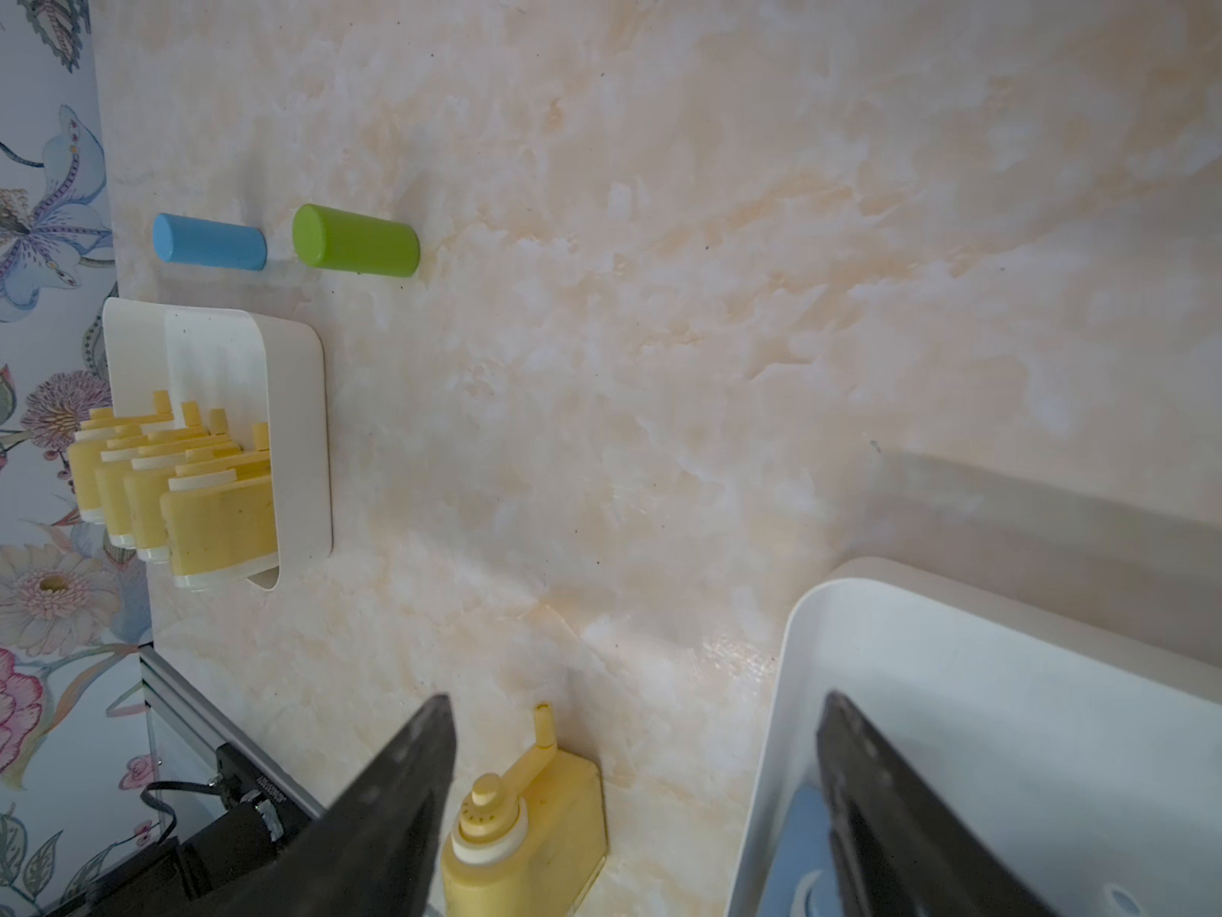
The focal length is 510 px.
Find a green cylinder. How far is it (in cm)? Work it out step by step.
Position in the image: (339, 240)
Edges: (350, 270), (361, 215)
Apparent span = √((361 − 350)² + (270 − 215)²) = 56 px
True span ≈ 2.8 cm
Distance from the camera = focal length × true span ÷ apparent span = 510 × 2.8 ÷ 56 = 25.5 cm
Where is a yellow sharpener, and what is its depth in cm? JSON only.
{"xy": [522, 857], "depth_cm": 23.3}
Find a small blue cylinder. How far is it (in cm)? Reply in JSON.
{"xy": [191, 240], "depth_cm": 34.4}
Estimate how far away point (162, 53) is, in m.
0.422
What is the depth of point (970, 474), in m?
0.184
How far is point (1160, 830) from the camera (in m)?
0.169
